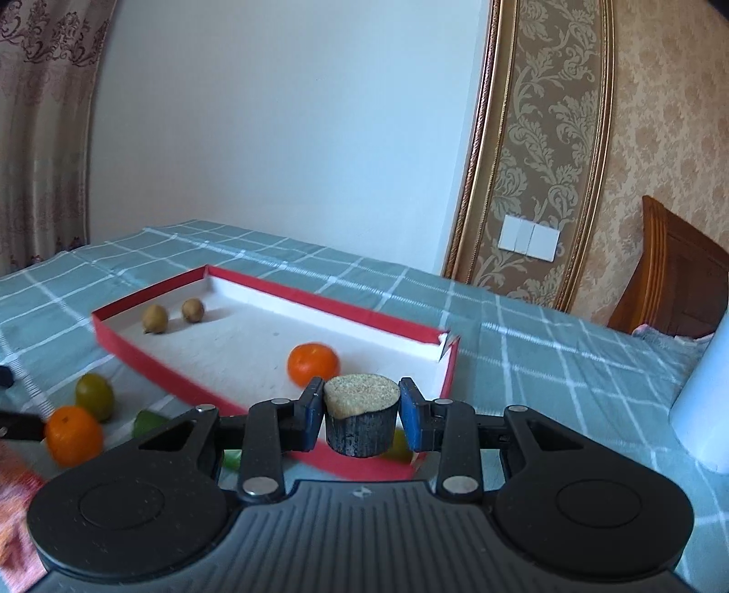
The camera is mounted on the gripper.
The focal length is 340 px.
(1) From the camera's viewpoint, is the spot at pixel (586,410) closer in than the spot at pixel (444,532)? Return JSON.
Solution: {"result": false}
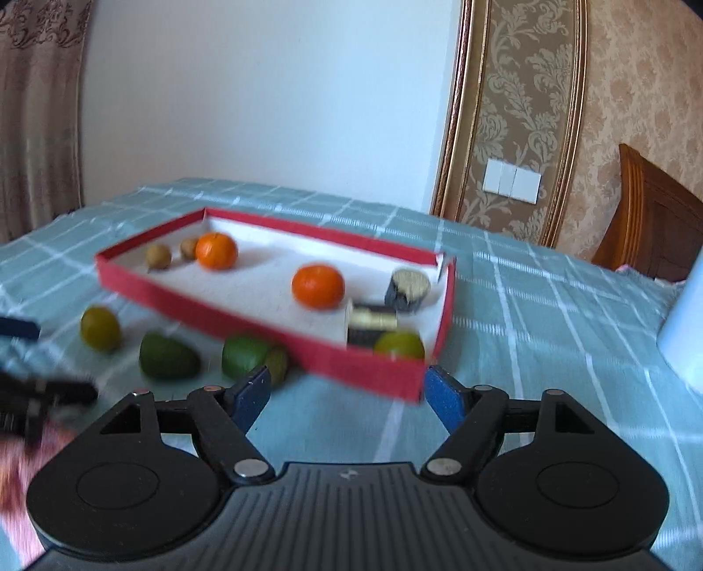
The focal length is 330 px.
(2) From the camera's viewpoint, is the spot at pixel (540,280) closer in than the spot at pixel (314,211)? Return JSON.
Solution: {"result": true}
